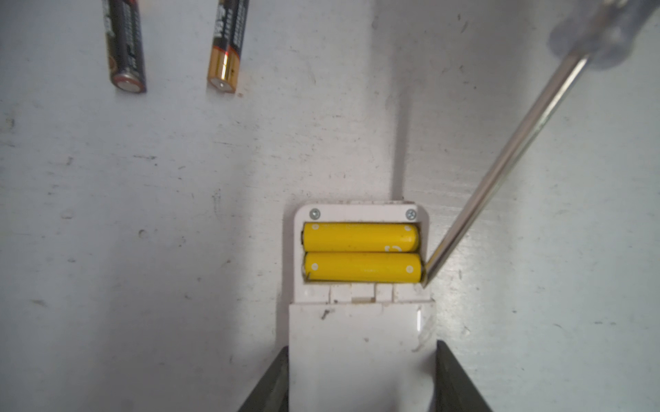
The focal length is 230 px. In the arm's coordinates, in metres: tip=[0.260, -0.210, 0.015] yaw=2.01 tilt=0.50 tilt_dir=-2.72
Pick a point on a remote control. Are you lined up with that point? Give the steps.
Remote control: at (360, 331)
Where the gripper would land: (353, 359)
Offset right in the image ≈ 0.002 m
Offset up in the image ≈ 0.017 m
Image right, in the arm's axes = (cos(yaw), sin(yaw)) = (cos(2.01), sin(2.01)) = (-0.425, 0.905)
Image up, in the arm's axes = (-sin(yaw), cos(yaw)) = (-0.905, -0.425)
Move = offset right × image right + offset up × image up = 0.002 × (-0.425, 0.905) + 0.017 × (-0.905, -0.425) = (-0.016, -0.005) m
Goal = tip + move = (0.260, -0.210) + (-0.016, -0.005) = (0.244, -0.215) m
Length of the move = √((-0.016)² + (-0.005)²) = 0.017 m
Lined up (within 0.02 m)? 0.017 < 0.02, so yes
